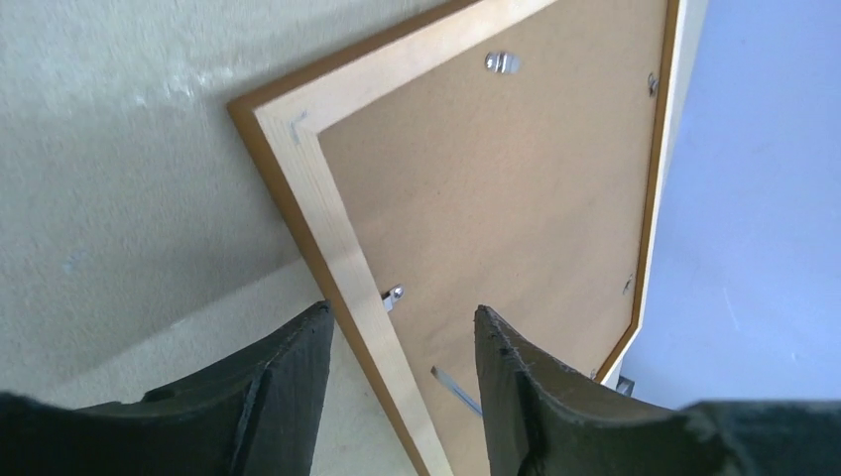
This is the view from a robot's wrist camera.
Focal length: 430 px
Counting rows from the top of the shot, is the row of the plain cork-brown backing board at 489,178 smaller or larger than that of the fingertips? smaller
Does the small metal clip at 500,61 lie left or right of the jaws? right
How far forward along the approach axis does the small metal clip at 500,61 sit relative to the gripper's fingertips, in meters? 0.111 m
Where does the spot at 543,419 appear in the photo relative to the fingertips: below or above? below
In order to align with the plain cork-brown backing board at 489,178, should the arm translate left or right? right
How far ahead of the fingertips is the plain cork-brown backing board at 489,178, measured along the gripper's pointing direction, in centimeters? 9.1 cm
